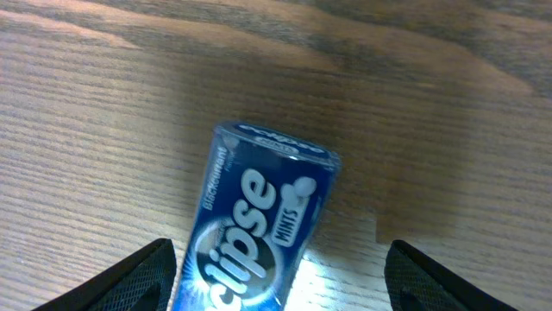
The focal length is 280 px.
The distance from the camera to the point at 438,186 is ten centimetres.
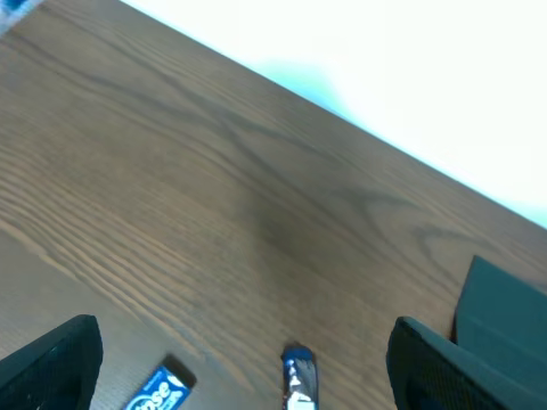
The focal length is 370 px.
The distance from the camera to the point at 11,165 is forty-one centimetres.
